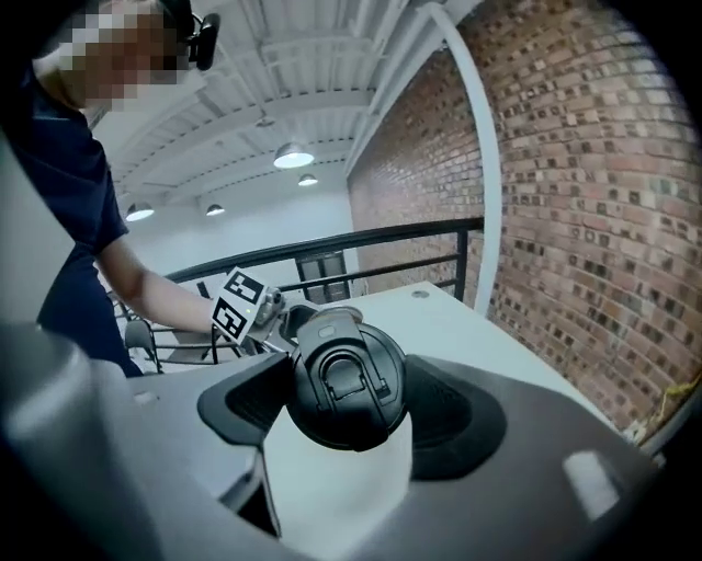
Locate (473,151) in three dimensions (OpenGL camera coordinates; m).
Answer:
(0.806, 0.824, -0.771)

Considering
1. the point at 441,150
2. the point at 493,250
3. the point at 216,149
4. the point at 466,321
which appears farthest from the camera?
the point at 216,149

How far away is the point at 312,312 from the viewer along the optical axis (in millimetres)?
301

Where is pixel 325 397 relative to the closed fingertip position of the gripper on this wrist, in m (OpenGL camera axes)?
(-0.006, -0.009, 0.032)

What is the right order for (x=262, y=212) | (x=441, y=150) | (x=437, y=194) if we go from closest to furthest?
(x=441, y=150)
(x=437, y=194)
(x=262, y=212)

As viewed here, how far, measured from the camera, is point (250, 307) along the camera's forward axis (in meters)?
0.199

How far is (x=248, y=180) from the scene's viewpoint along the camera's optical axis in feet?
13.722

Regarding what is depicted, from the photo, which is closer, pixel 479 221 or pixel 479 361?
pixel 479 361

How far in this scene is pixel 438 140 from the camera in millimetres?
1025

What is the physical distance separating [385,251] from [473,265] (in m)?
1.946

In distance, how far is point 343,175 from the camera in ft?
15.828

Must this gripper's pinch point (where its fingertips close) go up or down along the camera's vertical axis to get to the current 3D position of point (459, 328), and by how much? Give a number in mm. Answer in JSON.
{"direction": "down", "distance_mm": 83}

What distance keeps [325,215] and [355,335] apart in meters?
5.584

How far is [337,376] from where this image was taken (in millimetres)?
79

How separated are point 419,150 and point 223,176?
16.038 ft

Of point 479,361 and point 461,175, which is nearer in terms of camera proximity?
point 479,361

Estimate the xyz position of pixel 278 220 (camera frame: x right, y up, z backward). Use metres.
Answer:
(-2.260, 1.809, -4.846)

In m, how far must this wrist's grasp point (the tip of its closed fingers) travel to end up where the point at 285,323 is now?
0.208

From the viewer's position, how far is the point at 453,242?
1242 mm

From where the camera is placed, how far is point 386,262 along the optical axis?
9.972 feet

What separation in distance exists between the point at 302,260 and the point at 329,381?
5.137m

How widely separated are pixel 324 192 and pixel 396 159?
144.59 inches

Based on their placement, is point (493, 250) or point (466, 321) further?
point (493, 250)

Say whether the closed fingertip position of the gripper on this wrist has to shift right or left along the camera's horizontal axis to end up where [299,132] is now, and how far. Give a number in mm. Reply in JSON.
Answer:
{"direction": "left", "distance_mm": 980}

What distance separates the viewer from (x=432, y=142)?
109.4cm

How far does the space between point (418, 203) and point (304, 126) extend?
2.726 meters

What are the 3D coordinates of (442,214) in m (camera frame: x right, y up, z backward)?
(0.817, 0.561, -1.291)
